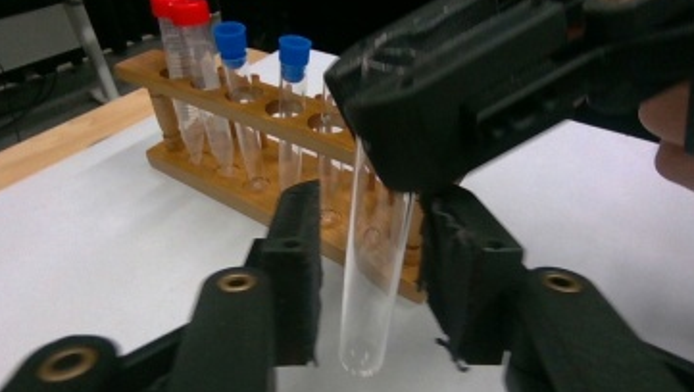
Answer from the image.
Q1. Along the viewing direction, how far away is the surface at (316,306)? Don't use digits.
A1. nine centimetres

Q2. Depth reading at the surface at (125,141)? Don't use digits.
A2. thirty-six centimetres

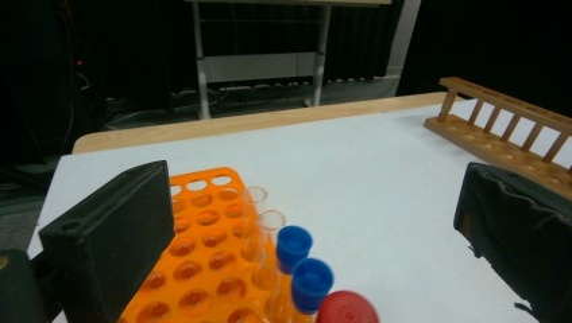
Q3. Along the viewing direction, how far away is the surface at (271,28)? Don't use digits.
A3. one hundred ninety-six centimetres

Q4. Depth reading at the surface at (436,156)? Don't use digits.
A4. forty-three centimetres

